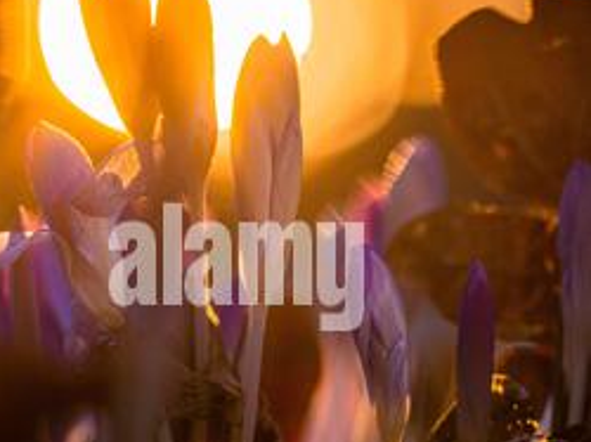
**Depth reading at the purple crocus flower near (384, 346)?**
16.5 inches

**Is the spot at pixel (95, 284) farther from the camera than the spot at pixel (424, 169)?**
No

**Compared with the spot at pixel (183, 185), is the spot at pixel (533, 265) farther from the camera?**
Yes

